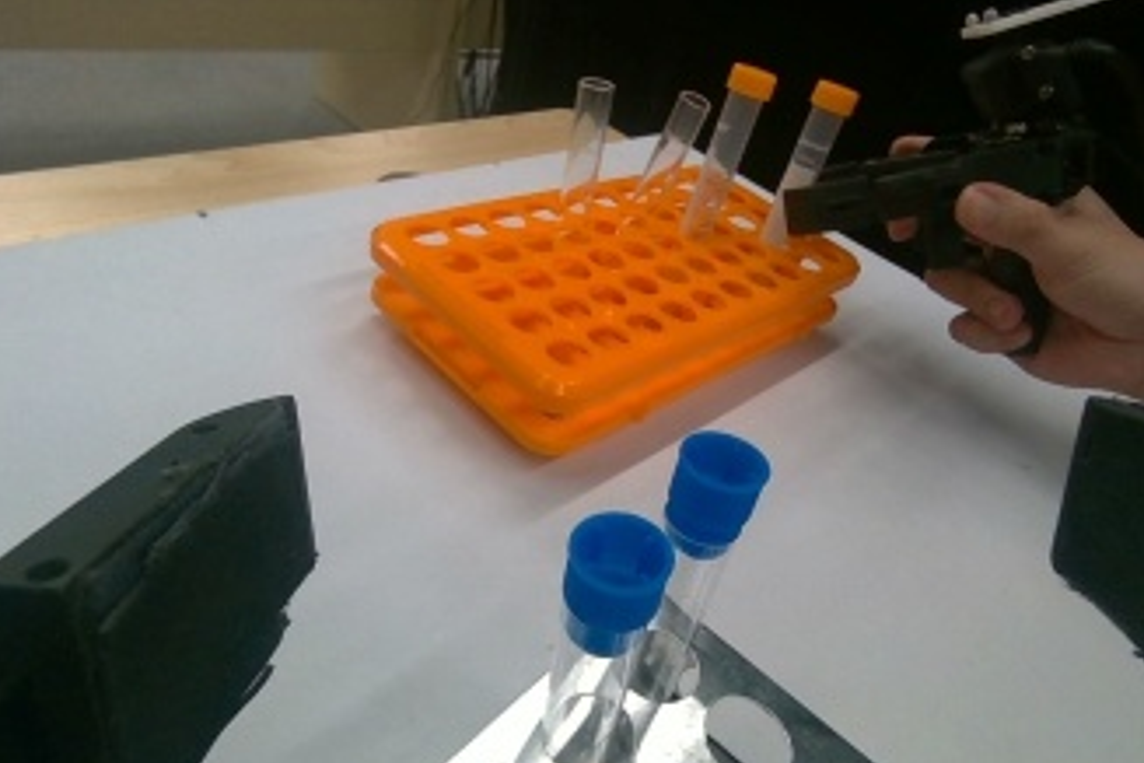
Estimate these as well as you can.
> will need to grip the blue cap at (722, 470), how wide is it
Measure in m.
0.015 m
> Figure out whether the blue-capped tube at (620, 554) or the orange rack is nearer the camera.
The blue-capped tube
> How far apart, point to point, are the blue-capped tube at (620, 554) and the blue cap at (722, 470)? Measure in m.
0.028 m
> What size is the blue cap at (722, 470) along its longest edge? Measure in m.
0.022 m
